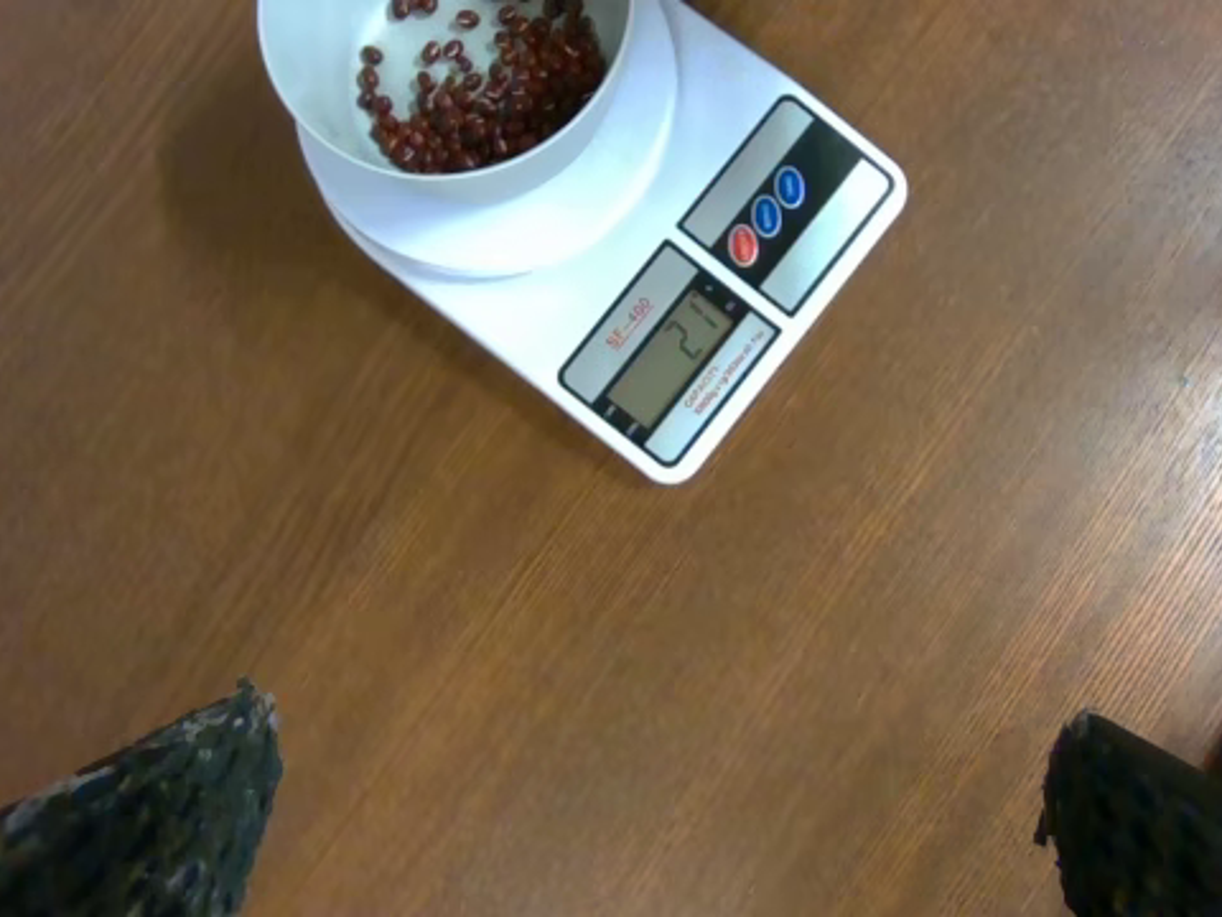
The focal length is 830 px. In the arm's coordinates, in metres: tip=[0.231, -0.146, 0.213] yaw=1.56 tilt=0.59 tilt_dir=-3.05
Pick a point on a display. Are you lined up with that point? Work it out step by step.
Display: pixel (693, 329)
Spot straight below the gripper: (712, 624)
Offset right in the picture ≈ -0.007 m
Offset up in the picture ≈ 0.110 m
Picture right, in the arm's axes = (cos(yaw), sin(yaw)) = (cos(1.56), sin(1.56)) = (0.011, 1.000)
Picture up, in the arm's axes = (-sin(yaw), cos(yaw)) = (-1.000, 0.011)
Move = offset right * picture right + offset up * picture up = -0.007 * (0.011, 1.000) + 0.110 * (-1.000, 0.011) = (-0.110, -0.006) m
New position = tip + move = (0.231, -0.146) + (-0.110, -0.006) = (0.121, -0.152) m
Length of the move = sqrt((-0.110)^2 + (-0.006)^2) = 0.110 m
Lined up (within 0.02 m)? 0.110 >= 0.02, so no
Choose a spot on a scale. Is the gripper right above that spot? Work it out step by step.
Scale: pixel (642, 281)
Spot straight below the gripper: (712, 624)
Offset right in the picture ≈ -0.025 m
Offset up in the picture ≈ 0.128 m
Picture right, in the arm's axes = (cos(yaw), sin(yaw)) = (cos(1.56), sin(1.56)) = (0.011, 1.000)
Picture up, in the arm's axes = (-sin(yaw), cos(yaw)) = (-1.000, 0.011)
Move = offset right * picture right + offset up * picture up = -0.025 * (0.011, 1.000) + 0.128 * (-1.000, 0.011) = (-0.128, -0.024) m
New position = tip + move = (0.231, -0.146) + (-0.128, -0.024) = (0.103, -0.170) m
Length of the move = sqrt((-0.128)^2 + (-0.024)^2) = 0.130 m
Lined up (within 0.02 m)? 0.130 >= 0.02, so no
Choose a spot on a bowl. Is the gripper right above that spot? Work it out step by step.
Bowl: pixel (322, 47)
Spot straight below the gripper: (712, 624)
Offset right in the picture ≈ -0.134 m
Offset up in the picture ≈ 0.200 m
Picture right, in the arm's axes = (cos(yaw), sin(yaw)) = (cos(1.56), sin(1.56)) = (0.011, 1.000)
Picture up, in the arm's axes = (-sin(yaw), cos(yaw)) = (-1.000, 0.011)
Move = offset right * picture right + offset up * picture up = -0.134 * (0.011, 1.000) + 0.200 * (-1.000, 0.011) = (-0.201, -0.132) m
New position = tip + move = (0.231, -0.146) + (-0.201, -0.132) = (0.030, -0.278) m
Length of the move = sqrt((-0.201)^2 + (-0.132)^2) = 0.240 m
Lined up (within 0.02 m)? 0.240 >= 0.02, so no
